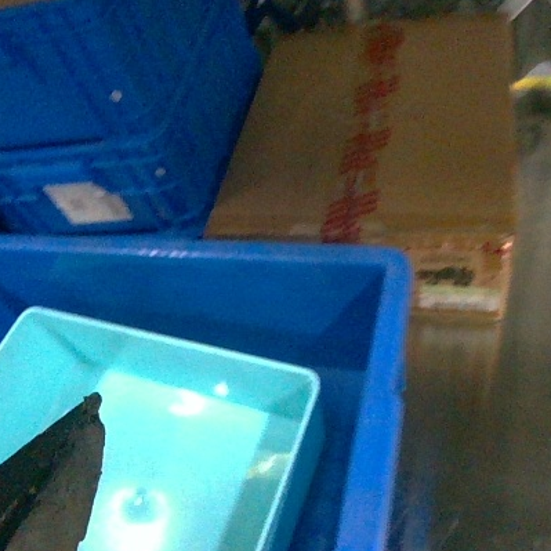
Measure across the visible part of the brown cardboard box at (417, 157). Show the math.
True size ≈ 37.6 cm
Edge pixels: (243, 133), (514, 171)
Size in pixels = √((514 - 243)² + (171 - 133)²) = 274 px
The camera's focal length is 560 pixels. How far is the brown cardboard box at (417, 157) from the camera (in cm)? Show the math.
Distance = focal length × true size / size in pixels = 560 × 37.6 / 274 = 76.8 cm
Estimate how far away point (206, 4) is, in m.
0.742
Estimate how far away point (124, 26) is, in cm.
56.4
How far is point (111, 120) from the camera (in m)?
0.614
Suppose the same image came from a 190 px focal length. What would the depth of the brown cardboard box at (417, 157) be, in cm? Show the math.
Distance = focal length × true size / size in pixels = 190 × 37.6 / 274 = 26.1 cm
